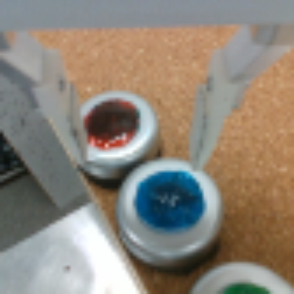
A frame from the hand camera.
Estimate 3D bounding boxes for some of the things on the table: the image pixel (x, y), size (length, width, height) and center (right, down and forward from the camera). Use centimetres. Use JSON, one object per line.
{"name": "blue and silver button", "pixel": [169, 211], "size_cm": [6.6, 6.4, 4.7], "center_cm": [1.6, 4.6, 24.2]}

